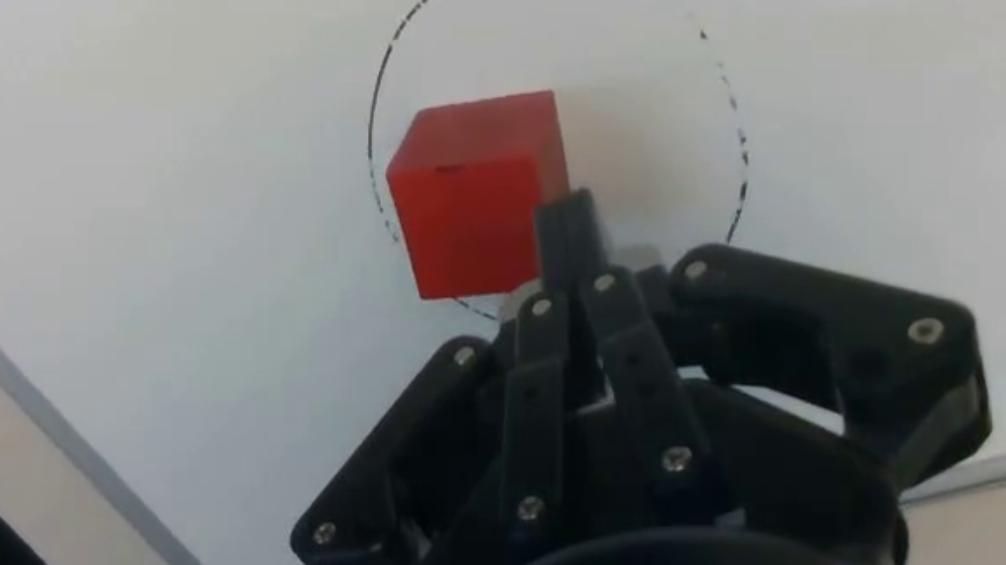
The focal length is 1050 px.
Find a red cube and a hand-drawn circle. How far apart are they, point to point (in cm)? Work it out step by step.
Red cube: at (475, 166), depth ≈ 32.2 cm
Hand-drawn circle: at (482, 25), depth ≈ 35.1 cm
Difference in the image plane ≈ 5.3 cm
Depth difference = 35.1 - 32.2 = 2.9 cm
Distance = √(difference in the image plane² + depth difference²) = √(5.3² + 2.9²) = 6.0 cm
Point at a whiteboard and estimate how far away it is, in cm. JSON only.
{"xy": [146, 143], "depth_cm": 40.6}
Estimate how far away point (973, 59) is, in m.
0.328
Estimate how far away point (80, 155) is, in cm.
41.7
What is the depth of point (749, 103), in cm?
35.0
